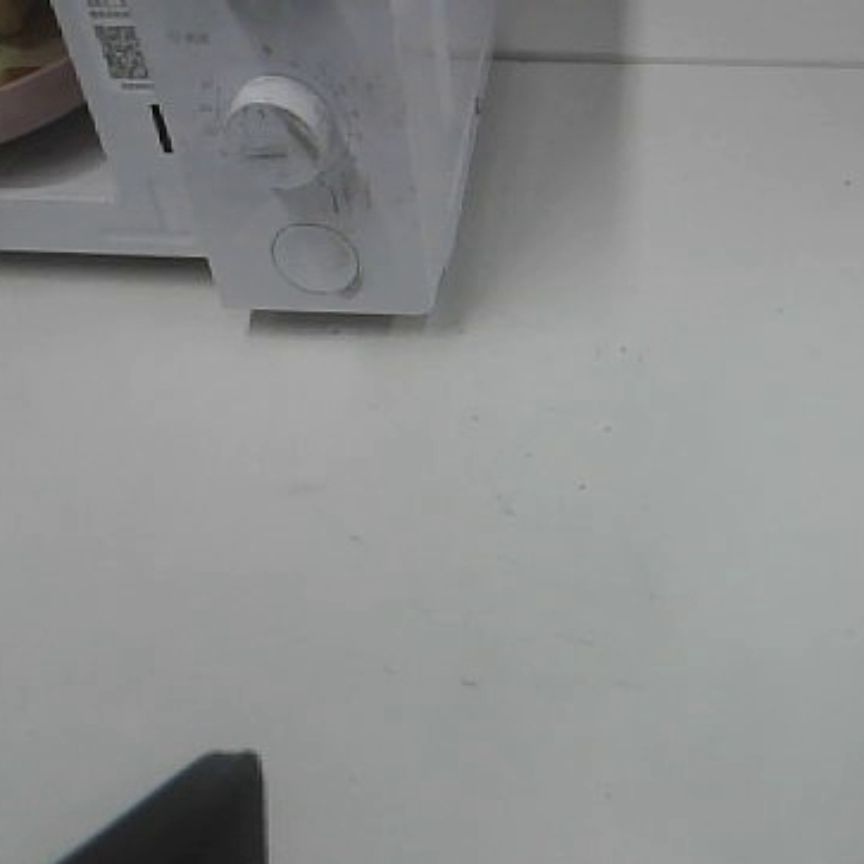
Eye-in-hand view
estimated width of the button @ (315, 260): 3.6 centimeters
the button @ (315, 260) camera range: 49.8 centimeters
